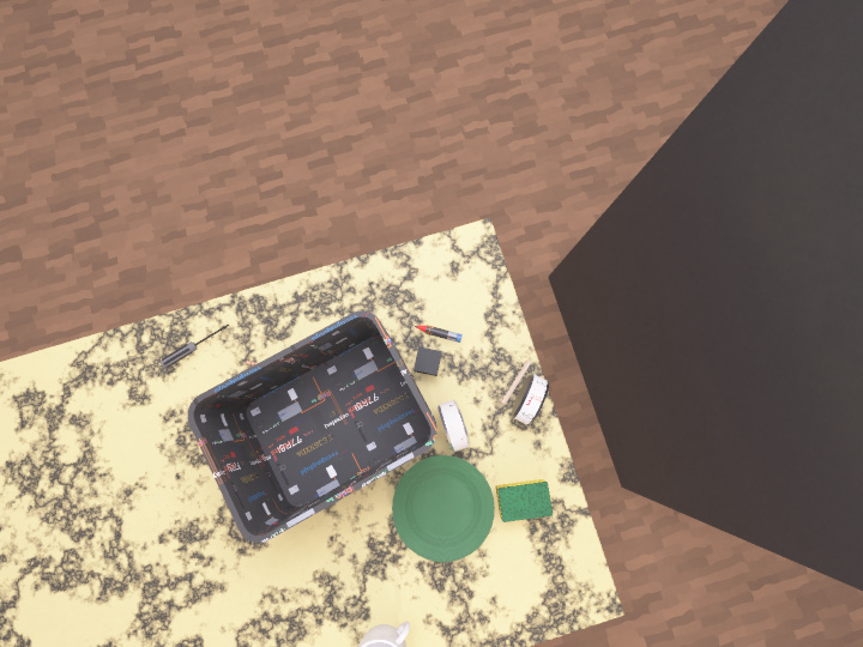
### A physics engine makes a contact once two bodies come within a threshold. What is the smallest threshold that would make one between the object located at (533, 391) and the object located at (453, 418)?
~8.5 centimeters.

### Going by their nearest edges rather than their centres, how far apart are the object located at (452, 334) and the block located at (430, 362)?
~2.8 centimeters.

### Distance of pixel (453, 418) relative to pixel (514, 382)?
~15.1 centimeters.

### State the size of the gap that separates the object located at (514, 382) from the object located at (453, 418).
~7.9 centimeters.

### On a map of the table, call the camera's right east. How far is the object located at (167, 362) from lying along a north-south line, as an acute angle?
~60 deg.

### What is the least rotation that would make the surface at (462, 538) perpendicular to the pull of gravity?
~24 deg.

